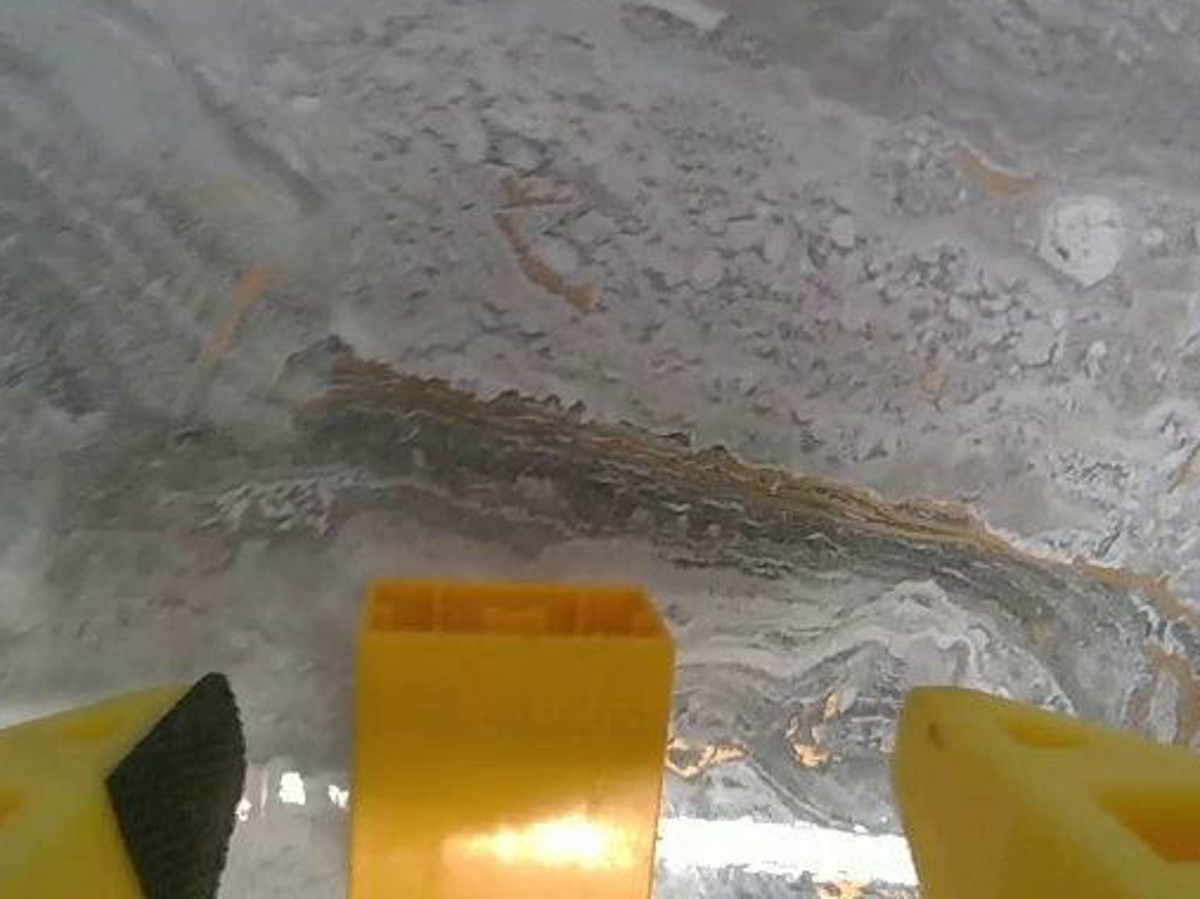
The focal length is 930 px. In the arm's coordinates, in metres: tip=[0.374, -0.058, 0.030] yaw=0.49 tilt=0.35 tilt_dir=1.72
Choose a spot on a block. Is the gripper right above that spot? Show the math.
Block: pixel (512, 701)
Going straight down, the gripper lands at: (559, 738)
Gap right in the image ≈ -0.004 m
Gap up in the image ≈ 0.005 m
Image right, in the arm's axes = (cos(yaw), sin(yaw)) = (cos(0.49), sin(0.49)) = (0.882, 0.471)
Image up, in the arm's axes = (-sin(yaw), cos(yaw)) = (-0.471, 0.882)
Move = gap right · image right + gap up · image up = -0.004 · (0.882, 0.471) + 0.005 · (-0.471, 0.882) = (-0.006, 0.003) m
Goal = tip + move = (0.374, -0.058) + (-0.006, 0.003) = (0.368, -0.055) m
Length of the move = √((-0.006)² + 0.003²) = 0.007 m
Lined up (within 0.02 m)? 0.007 < 0.02, so yes
